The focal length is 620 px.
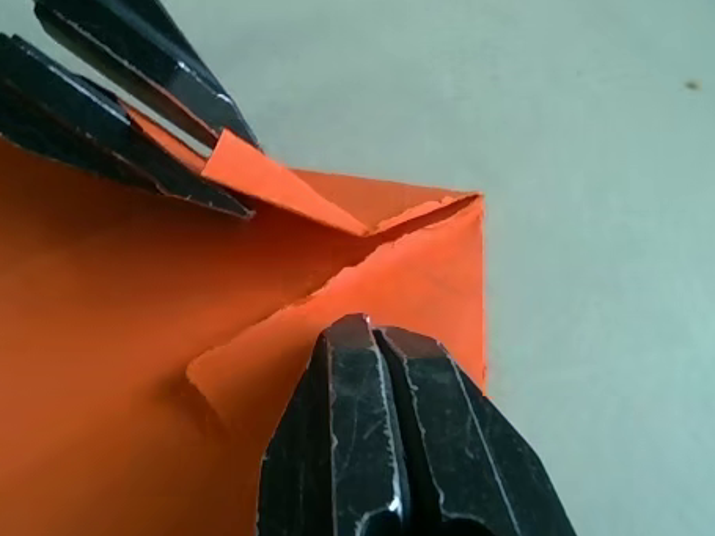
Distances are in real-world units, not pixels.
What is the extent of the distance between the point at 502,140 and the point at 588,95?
35mm

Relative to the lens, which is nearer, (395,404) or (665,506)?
(395,404)

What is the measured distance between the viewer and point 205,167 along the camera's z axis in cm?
10.8

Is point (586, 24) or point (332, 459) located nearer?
point (332, 459)

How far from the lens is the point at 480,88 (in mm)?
160

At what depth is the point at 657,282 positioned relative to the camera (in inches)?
5.16

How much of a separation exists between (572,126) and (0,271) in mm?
134

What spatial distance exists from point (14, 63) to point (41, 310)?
0.04 meters

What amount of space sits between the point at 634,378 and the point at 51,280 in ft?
0.37

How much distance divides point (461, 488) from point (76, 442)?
0.07 m

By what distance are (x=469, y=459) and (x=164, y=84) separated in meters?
0.08

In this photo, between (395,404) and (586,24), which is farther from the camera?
(586,24)

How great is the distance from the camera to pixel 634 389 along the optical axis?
0.382 feet

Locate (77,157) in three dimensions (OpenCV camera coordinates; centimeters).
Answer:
(-5.0, -2.0, 10.7)

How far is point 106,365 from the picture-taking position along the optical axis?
103 mm

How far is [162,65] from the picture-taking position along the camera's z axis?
108 millimetres

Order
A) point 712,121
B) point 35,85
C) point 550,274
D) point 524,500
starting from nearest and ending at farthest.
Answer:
point 524,500 → point 35,85 → point 550,274 → point 712,121

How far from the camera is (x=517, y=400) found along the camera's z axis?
113 millimetres

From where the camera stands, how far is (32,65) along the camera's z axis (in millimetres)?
99

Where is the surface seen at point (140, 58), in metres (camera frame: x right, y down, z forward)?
(-0.038, -0.037, 0.107)

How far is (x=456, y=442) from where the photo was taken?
0.219 feet

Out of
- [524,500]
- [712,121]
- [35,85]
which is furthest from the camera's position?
[712,121]

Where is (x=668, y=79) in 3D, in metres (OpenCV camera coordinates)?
(0.088, -0.053, 0.176)
